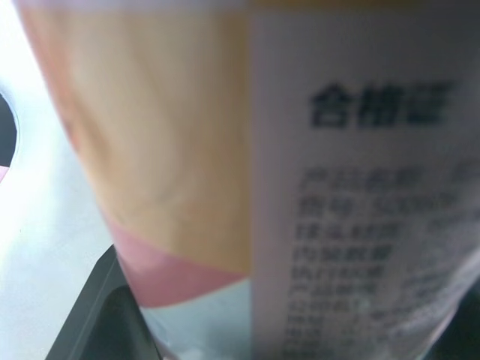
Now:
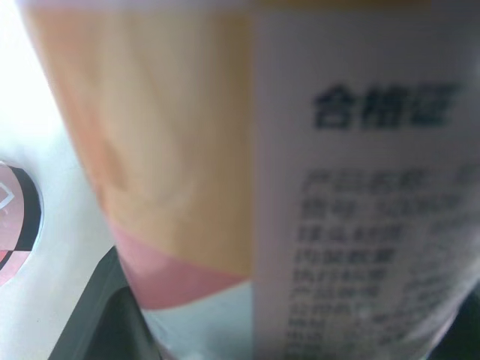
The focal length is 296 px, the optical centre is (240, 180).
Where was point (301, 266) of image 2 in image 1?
moved
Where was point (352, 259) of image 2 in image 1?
moved
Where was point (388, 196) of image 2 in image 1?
moved
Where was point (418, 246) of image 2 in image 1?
moved
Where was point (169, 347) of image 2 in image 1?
moved
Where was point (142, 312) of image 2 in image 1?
moved
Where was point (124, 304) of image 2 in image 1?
on the gripper
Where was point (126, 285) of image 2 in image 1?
on the gripper
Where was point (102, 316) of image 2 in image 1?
on the gripper
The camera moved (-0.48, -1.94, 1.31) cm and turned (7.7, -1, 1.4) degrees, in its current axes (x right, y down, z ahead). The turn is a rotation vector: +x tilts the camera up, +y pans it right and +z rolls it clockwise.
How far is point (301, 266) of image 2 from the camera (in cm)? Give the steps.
Match in image 1: it moved, so can't triangulate
Estimated depth ≈ 5.2 cm
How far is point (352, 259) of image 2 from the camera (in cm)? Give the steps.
Match in image 1: it moved, so can't triangulate
Estimated depth ≈ 5.2 cm
